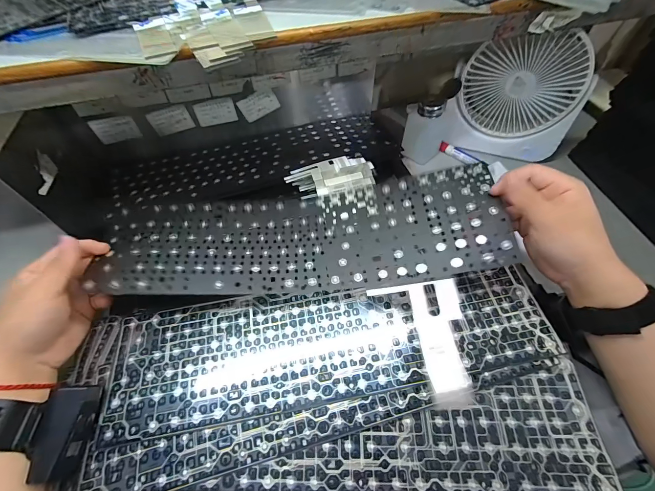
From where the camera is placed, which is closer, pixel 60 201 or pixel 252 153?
pixel 60 201

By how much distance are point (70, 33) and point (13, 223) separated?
39.4cm

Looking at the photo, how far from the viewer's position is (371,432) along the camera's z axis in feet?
0.858

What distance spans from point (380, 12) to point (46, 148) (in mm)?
427

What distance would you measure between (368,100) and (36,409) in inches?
22.87

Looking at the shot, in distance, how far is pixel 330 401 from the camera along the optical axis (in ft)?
0.894

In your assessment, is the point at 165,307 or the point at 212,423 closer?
the point at 212,423

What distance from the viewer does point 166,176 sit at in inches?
18.77

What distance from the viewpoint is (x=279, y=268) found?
1.046ft

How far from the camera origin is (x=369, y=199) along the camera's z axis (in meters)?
0.347

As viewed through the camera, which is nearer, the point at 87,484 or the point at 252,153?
the point at 87,484

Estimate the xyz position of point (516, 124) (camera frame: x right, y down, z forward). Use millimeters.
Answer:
(309, -197, 493)

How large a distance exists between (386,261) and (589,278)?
0.181m

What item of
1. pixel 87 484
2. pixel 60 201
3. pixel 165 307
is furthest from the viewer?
pixel 60 201

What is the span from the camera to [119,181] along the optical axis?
47.8 centimetres

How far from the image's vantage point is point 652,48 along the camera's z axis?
14.80 inches

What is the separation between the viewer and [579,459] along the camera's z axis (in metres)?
0.244

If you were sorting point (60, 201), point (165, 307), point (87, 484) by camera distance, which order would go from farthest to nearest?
point (60, 201), point (165, 307), point (87, 484)

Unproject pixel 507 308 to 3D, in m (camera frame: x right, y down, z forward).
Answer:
(0.181, 0.063, 0.304)

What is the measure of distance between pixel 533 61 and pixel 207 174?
50.3cm

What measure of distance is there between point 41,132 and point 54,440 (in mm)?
355

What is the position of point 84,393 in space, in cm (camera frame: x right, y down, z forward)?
(-21.4, 13.0, 26.5)

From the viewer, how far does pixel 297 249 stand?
33.1 cm
